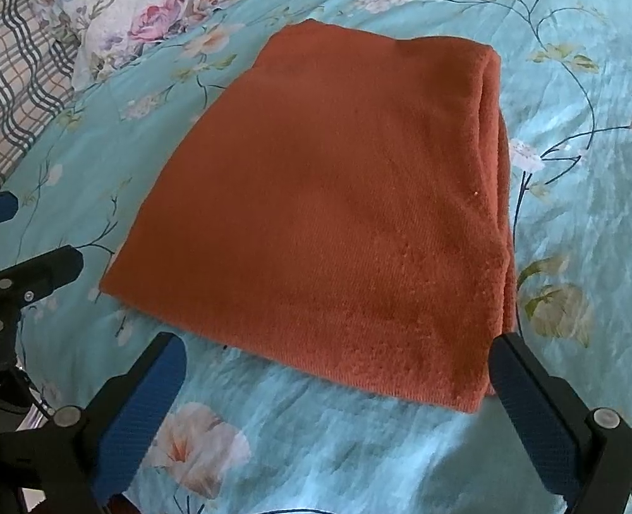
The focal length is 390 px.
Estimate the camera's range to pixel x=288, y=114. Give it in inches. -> Estimated at 10.0 in.
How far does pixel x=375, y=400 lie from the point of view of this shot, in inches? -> The depth is 6.7 in.
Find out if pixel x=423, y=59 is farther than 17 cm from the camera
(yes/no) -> yes
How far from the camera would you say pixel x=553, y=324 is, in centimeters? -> 16.9 cm from the camera.
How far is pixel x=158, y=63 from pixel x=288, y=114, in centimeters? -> They're about 33.5 cm apart.
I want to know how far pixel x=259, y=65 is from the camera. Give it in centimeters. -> I'd say 33.0 cm.
